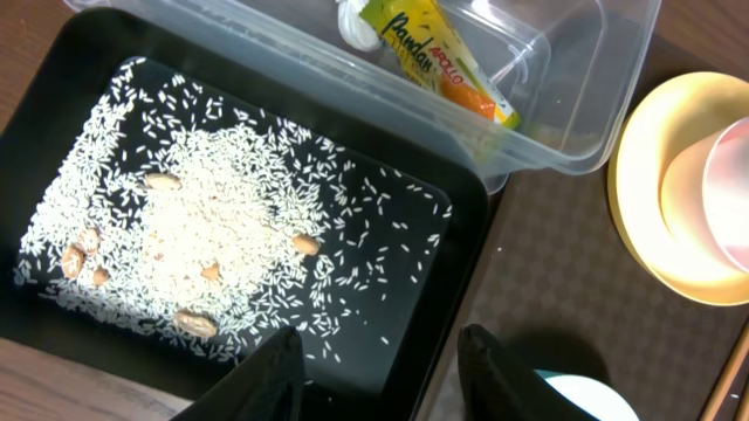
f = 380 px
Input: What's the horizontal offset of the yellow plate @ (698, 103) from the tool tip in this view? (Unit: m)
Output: right 0.267m
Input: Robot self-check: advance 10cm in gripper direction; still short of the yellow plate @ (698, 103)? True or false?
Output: true
